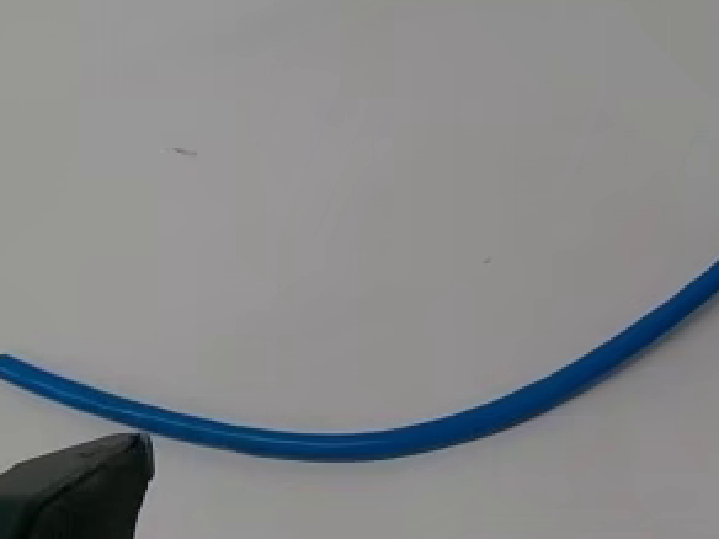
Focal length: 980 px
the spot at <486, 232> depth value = 19.0 centimeters
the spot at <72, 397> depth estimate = 17.8 centimeters
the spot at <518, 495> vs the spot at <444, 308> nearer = the spot at <518, 495>
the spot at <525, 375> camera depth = 17.2 centimeters
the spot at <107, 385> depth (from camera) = 18.4 centimeters
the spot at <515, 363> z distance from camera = 17.4 centimeters
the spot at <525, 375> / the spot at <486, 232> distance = 3.2 centimeters
